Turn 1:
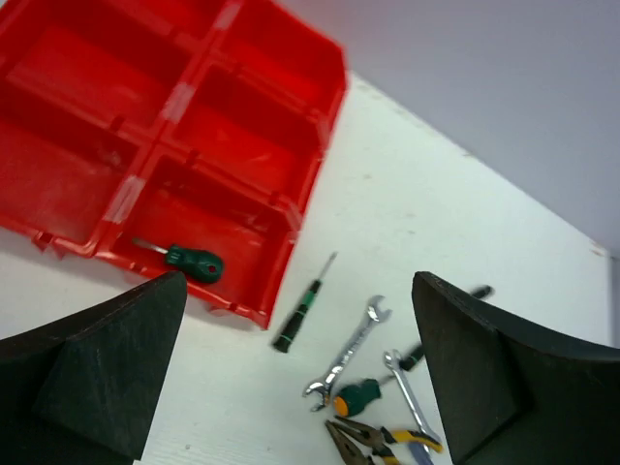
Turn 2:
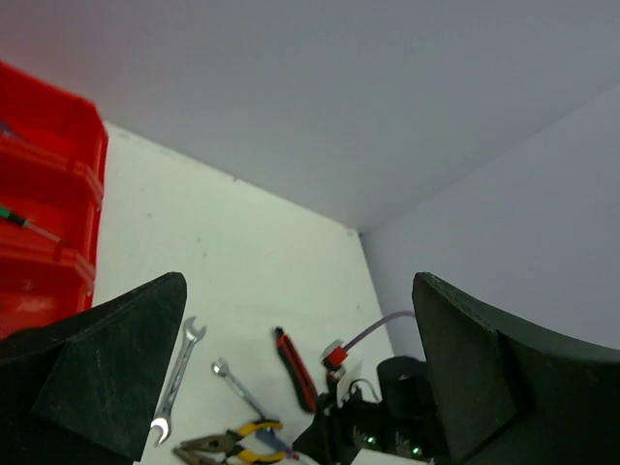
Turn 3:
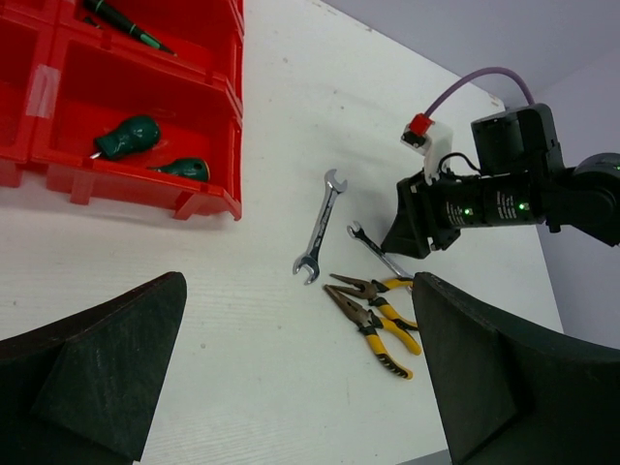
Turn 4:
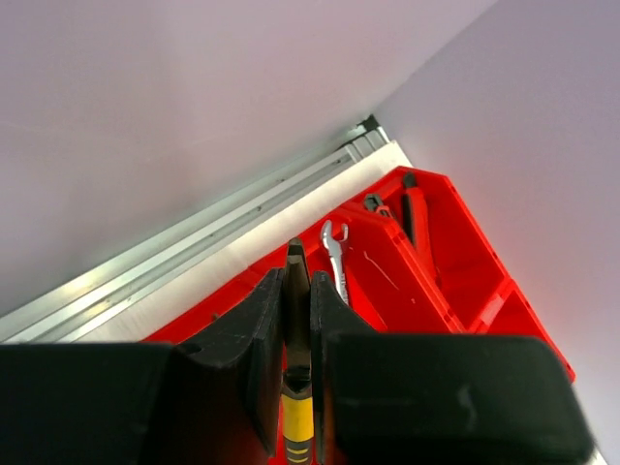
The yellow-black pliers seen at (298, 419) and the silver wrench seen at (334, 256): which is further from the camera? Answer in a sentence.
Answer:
The farther one is the silver wrench.
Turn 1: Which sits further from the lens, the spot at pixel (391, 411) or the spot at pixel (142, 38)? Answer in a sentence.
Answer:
My answer is the spot at pixel (391, 411).
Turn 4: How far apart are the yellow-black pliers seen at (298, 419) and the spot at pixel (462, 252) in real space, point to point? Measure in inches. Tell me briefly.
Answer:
Roughly 14.0 in in a straight line.
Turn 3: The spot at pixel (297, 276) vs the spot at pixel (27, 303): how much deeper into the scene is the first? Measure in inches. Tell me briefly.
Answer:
5.8 in farther.
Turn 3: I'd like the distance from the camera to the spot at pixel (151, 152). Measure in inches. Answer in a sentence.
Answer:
Its depth is about 15.0 in.
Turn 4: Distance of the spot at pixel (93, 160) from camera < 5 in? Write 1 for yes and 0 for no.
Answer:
0
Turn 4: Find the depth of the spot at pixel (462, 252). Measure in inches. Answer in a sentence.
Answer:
It's about 17.5 in away.
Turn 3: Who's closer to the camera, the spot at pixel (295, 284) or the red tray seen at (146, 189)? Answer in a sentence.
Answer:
The closer one is the red tray seen at (146, 189).
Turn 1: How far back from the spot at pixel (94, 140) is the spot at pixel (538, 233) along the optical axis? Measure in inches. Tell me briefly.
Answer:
About 14.6 in further away.
